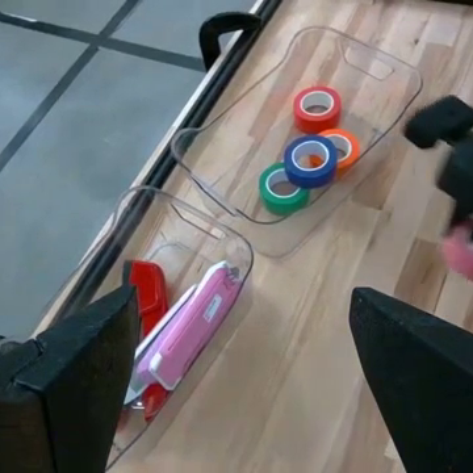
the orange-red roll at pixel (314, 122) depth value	55 cm
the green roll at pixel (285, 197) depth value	51 cm
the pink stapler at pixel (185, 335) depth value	39 cm
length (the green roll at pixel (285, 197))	6 cm
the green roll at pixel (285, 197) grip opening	4 cm
